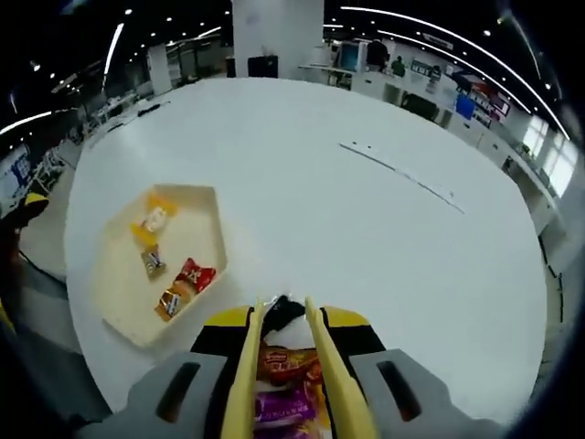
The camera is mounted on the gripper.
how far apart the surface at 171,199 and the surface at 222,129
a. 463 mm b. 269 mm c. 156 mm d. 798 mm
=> b.
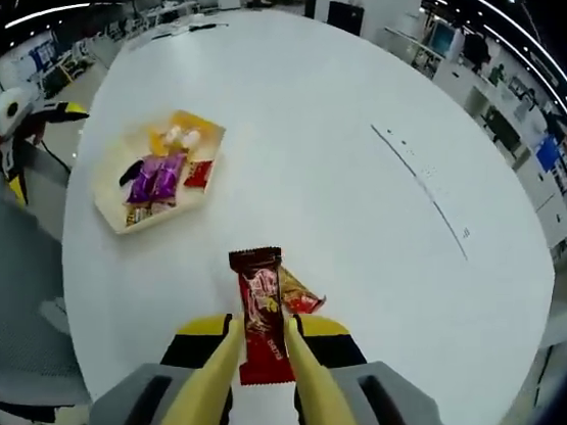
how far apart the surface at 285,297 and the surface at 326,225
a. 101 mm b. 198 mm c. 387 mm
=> a.
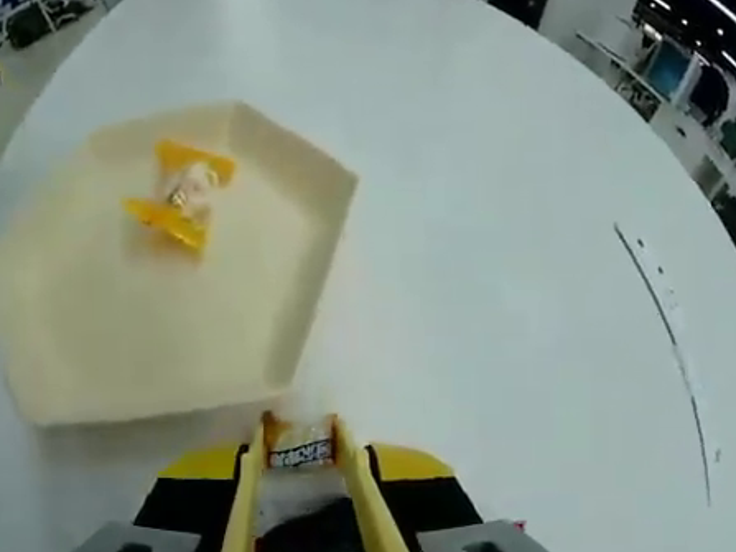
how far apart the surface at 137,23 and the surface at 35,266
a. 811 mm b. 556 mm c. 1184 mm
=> b.
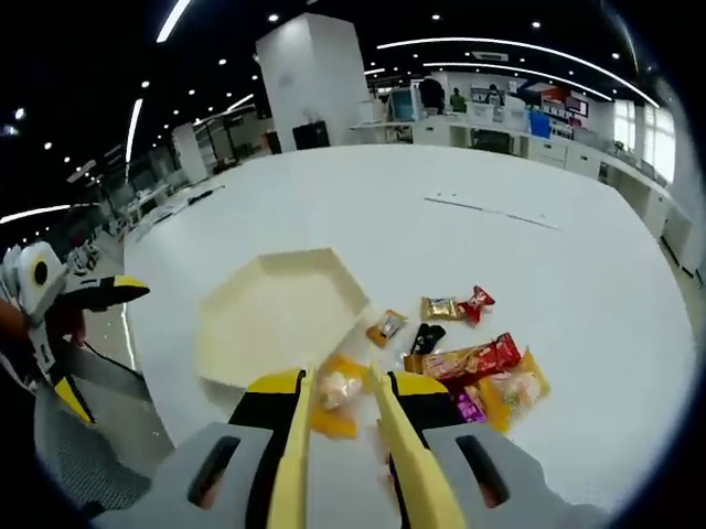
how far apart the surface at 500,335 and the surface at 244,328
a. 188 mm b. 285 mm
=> b.
